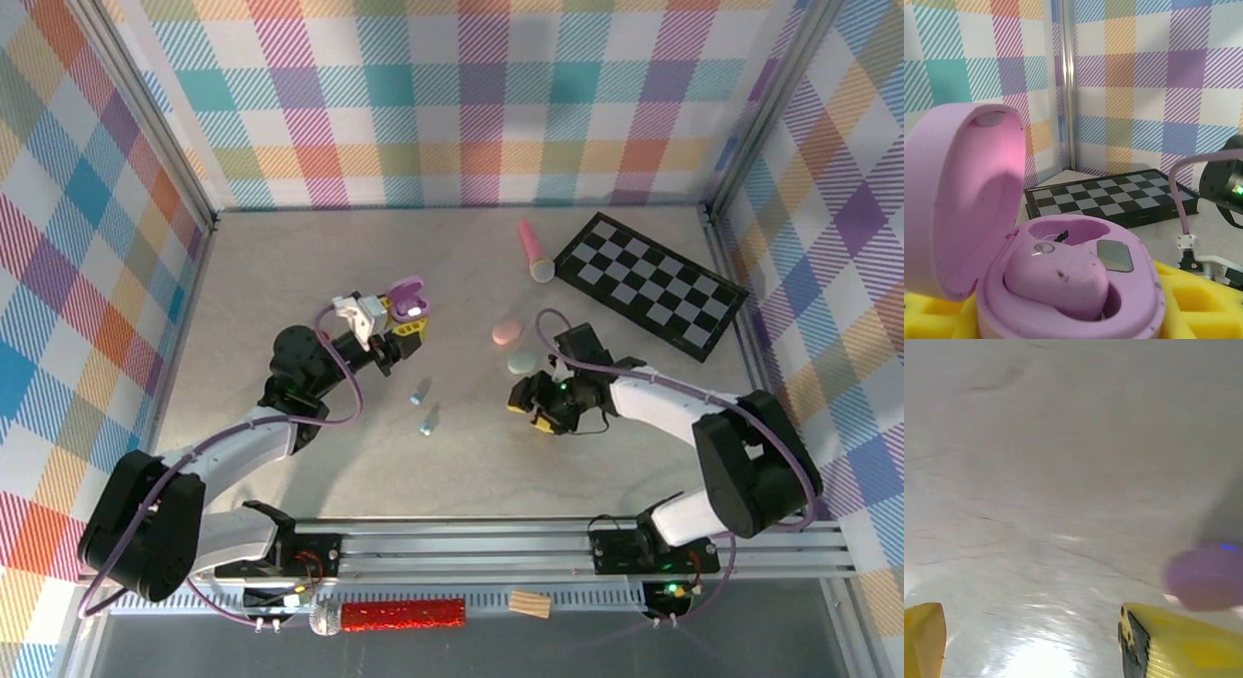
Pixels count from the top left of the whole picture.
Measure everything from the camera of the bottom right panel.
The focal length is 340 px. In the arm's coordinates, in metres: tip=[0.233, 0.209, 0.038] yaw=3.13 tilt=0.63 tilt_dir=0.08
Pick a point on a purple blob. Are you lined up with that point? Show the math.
Purple blob: at (1214, 575)
Where the gripper would land, going straight down: (1082, 561)
Offset right in the image ~ 0.038 m
Offset up in the image ~ 0.014 m (as if seen from straight overhead; perspective puts the point's pixel below the landing spot)
Image right, in the arm's axes = (cos(yaw), sin(yaw)) = (cos(3.13), sin(3.13)) = (-1.000, 0.012)
Image up, in the arm's axes = (-sin(yaw), cos(yaw)) = (-0.012, -1.000)
Move = offset right * image right + offset up * image up = 0.038 * (-1.000, 0.012) + 0.014 * (-0.012, -1.000) = (-0.038, -0.014) m
Target = tip + move = (0.233, 0.209) + (-0.038, -0.014) = (0.195, 0.195) m
Length of the move = sqrt((-0.038)**2 + (-0.014)**2) = 0.040 m
Lined up (within 0.02 m)? 0.040 >= 0.02, so no
